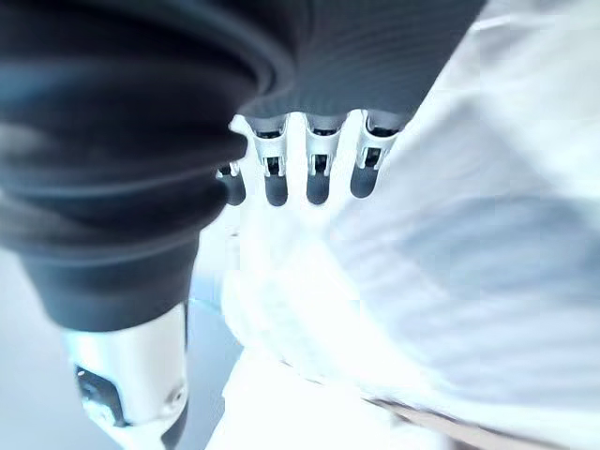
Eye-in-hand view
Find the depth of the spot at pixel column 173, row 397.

Approx. 11.7 cm

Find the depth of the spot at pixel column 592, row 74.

Approx. 16.3 cm

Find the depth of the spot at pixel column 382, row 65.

Approx. 7.2 cm

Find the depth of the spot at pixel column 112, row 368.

Approx. 9.3 cm

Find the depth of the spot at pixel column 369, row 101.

Approx. 9.0 cm

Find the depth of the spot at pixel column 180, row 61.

Approx. 5.2 cm

